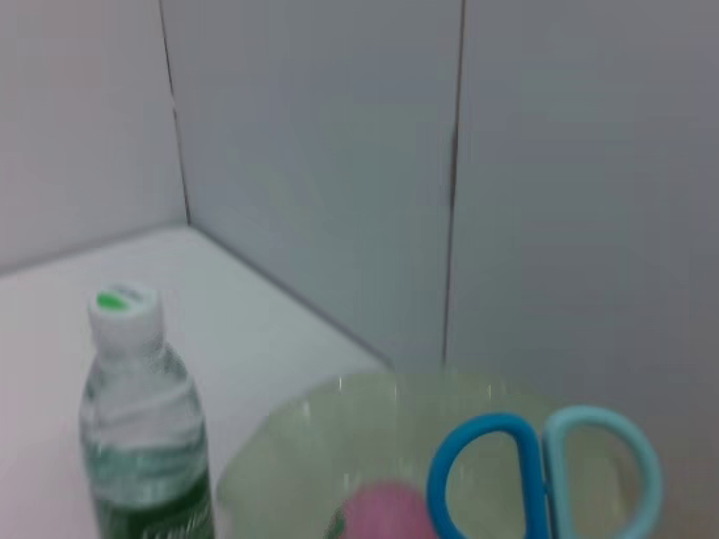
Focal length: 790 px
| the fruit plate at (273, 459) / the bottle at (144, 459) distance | 10 centimetres. |
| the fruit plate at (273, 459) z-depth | 47 centimetres. |
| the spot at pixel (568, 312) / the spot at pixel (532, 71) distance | 14 centimetres. |
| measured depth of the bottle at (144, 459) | 38 centimetres. |
